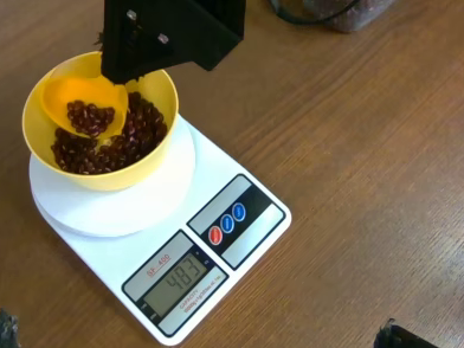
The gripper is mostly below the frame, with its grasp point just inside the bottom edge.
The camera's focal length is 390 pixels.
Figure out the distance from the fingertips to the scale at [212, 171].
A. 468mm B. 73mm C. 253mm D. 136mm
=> C
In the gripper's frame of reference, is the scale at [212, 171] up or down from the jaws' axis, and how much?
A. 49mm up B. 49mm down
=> B
